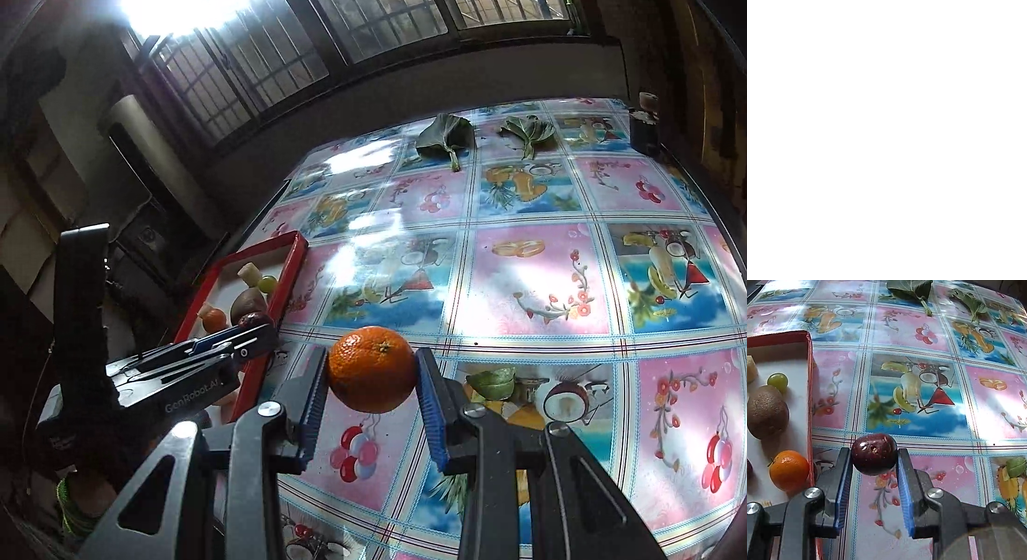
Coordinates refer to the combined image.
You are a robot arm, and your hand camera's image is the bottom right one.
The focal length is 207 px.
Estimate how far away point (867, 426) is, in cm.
22.2
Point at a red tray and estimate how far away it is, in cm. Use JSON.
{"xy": [809, 388], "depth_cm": 21.8}
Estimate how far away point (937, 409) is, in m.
0.243
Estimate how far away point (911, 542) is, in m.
0.151
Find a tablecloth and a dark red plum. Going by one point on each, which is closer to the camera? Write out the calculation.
Tablecloth: pixel (943, 382), depth: about 27.0 cm
Dark red plum: pixel (874, 454), depth: about 10.9 cm
Compare the depths: 10.9 < 27.0
Closer to the camera: dark red plum
